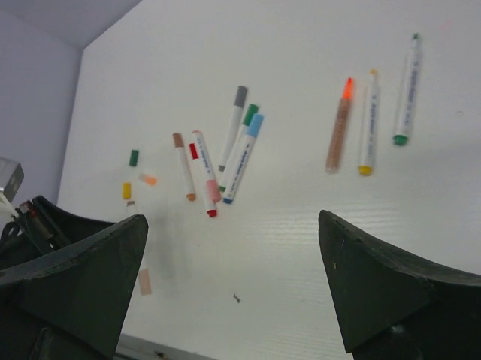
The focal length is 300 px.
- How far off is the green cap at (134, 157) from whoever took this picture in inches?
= 21.5
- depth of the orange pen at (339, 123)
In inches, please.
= 12.2
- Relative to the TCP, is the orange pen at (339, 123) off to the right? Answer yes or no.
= yes
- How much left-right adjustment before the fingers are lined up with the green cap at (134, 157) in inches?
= left: 7.5
